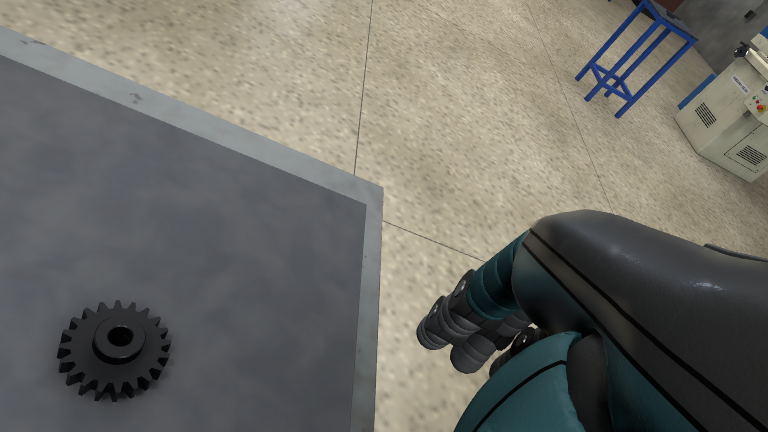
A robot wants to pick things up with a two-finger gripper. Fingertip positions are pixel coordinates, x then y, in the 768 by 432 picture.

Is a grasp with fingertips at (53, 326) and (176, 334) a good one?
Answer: Yes

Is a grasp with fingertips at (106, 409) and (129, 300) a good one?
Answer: Yes

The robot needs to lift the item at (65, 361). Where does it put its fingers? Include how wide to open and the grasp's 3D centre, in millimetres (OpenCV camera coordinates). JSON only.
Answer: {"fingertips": [[47, 336], [177, 362]], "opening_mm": 90, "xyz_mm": [-199, 99, 397]}

